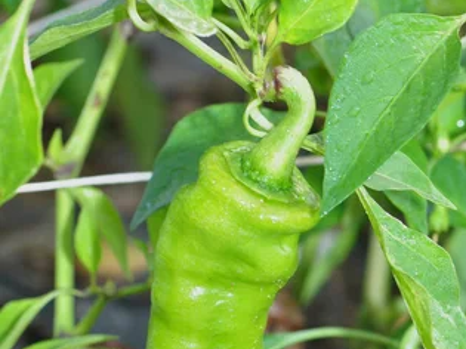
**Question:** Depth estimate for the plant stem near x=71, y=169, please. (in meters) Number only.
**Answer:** 0.519

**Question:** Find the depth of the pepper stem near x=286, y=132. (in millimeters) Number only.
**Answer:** 354

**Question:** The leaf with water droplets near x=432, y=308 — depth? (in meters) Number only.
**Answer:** 0.356

